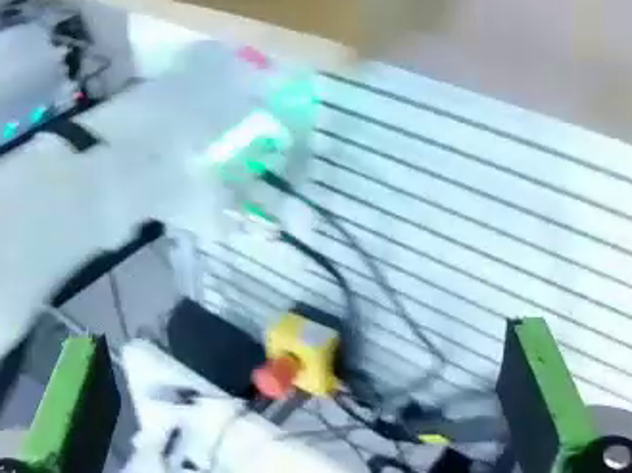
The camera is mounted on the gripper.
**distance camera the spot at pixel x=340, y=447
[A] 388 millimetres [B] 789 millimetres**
B

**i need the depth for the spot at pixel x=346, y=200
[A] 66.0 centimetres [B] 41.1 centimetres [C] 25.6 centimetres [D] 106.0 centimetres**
A

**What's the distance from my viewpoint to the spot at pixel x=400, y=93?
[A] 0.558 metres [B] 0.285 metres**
A

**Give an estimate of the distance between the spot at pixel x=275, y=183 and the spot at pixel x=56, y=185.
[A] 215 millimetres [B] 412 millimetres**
A

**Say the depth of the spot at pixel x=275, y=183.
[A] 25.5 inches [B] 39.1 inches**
A

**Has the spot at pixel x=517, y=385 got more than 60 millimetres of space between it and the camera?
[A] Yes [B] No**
A

